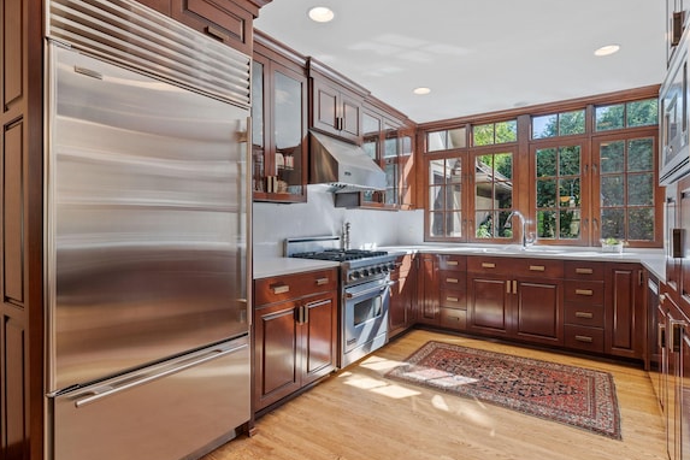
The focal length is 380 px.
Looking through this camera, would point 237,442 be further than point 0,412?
Yes

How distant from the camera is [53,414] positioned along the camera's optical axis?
4.58 ft

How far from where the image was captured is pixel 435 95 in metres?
3.86

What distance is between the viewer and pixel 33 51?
1.35 metres

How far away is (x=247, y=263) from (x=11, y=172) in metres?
1.06

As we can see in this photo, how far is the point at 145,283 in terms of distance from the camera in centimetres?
165

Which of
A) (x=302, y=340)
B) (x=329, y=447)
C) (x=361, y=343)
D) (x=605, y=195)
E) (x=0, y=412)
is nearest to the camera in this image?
(x=0, y=412)

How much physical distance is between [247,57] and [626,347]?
3.70 meters

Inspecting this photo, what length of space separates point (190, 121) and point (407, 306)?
296cm

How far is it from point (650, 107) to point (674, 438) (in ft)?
11.0

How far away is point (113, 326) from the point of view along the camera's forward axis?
61.0 inches

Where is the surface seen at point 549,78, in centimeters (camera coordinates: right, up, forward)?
(187, 138, 339)

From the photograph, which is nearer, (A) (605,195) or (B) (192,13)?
(B) (192,13)

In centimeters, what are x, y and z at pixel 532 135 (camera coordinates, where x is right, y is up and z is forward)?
(218, 109, 431)

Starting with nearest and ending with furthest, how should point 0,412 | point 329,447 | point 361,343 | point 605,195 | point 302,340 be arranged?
point 0,412, point 329,447, point 302,340, point 361,343, point 605,195

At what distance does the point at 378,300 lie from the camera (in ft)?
11.4

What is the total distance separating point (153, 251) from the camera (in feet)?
5.52

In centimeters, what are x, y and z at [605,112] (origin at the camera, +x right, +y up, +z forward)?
(275, 124, 391)

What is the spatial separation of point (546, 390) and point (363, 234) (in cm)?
239

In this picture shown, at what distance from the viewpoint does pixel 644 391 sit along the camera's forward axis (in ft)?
8.80

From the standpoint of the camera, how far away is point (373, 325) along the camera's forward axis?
11.2 ft

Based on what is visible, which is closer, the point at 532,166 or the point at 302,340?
the point at 302,340

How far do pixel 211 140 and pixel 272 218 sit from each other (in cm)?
136
